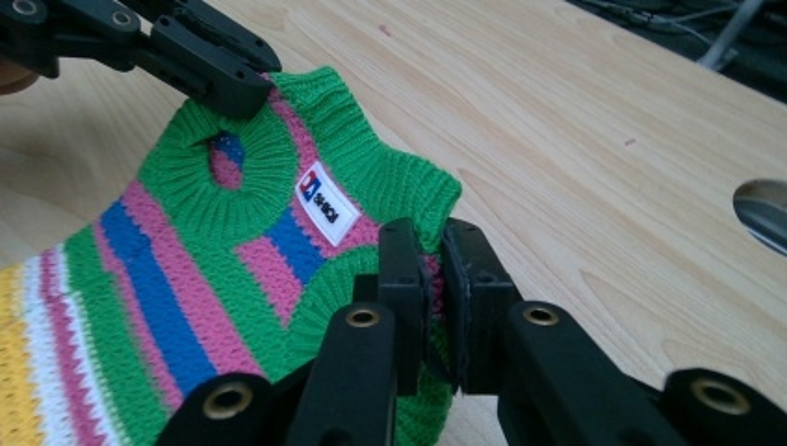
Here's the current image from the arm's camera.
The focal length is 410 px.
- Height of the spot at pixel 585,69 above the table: 0 mm
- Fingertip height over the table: 62 mm
